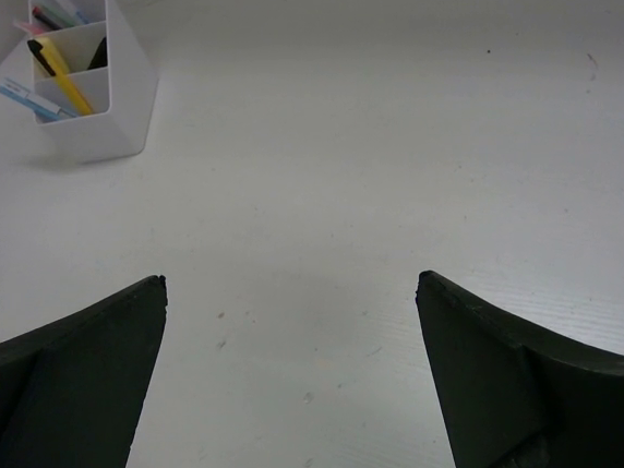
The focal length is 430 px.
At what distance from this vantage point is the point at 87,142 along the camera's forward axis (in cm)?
48.5

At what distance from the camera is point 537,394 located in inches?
2.87

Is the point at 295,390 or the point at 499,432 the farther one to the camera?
the point at 295,390

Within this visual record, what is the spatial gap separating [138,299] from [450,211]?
33.6cm

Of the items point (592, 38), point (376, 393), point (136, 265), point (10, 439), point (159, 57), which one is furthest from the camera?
point (159, 57)

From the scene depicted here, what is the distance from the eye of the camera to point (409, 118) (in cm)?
46.8

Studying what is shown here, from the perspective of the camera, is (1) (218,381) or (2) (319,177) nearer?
(1) (218,381)

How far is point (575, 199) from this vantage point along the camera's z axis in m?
0.39

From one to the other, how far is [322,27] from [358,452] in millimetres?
506

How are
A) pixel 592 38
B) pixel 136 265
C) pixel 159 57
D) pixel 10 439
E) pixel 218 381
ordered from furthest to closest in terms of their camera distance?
pixel 159 57, pixel 592 38, pixel 136 265, pixel 218 381, pixel 10 439

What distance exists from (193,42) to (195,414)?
0.50 m

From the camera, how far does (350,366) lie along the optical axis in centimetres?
35.2

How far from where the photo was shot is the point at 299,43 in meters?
0.56

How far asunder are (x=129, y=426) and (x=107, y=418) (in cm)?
1.4

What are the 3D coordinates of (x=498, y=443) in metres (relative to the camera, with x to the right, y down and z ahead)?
(0.038, 0.043, 0.088)

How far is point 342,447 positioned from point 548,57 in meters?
0.46

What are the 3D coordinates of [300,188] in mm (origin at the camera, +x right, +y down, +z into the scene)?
(-12, -48, 447)

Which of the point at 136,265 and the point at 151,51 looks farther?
the point at 151,51

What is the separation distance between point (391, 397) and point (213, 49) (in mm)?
500

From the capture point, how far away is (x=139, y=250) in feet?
1.46

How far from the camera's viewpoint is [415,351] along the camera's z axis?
0.35 meters

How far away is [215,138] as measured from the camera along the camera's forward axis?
50.5cm

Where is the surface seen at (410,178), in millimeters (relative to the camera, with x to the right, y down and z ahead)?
(98, -55, 430)
